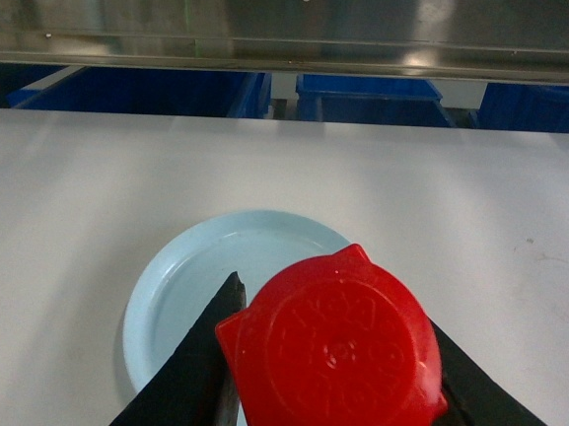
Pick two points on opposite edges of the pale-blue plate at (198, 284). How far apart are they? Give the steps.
Real size ~ 16.6 cm
Edges: (122, 338), (298, 215)
Apparent size = sqrt((298 - 122)**2 + (338 - 215)**2) = 215 px
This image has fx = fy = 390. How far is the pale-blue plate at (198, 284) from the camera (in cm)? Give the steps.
Distance from the camera = focal length * real size / apparent size = 390 * 16.6 / 215 = 30.1 cm
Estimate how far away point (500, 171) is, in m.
0.426
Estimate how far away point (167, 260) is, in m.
0.305
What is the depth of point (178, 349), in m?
0.066
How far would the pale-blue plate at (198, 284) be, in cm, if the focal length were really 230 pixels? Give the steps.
Distance from the camera = focal length * real size / apparent size = 230 * 16.6 / 215 = 17.8 cm
